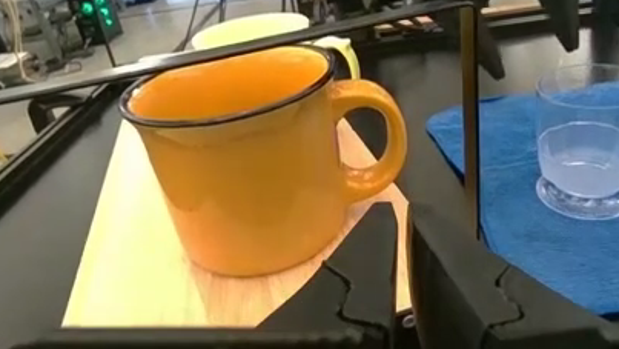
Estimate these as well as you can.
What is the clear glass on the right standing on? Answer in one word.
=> Cloth
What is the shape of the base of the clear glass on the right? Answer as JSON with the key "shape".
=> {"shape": "round"}
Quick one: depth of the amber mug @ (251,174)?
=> 23.1 centimeters.
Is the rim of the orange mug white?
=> No, it's black.
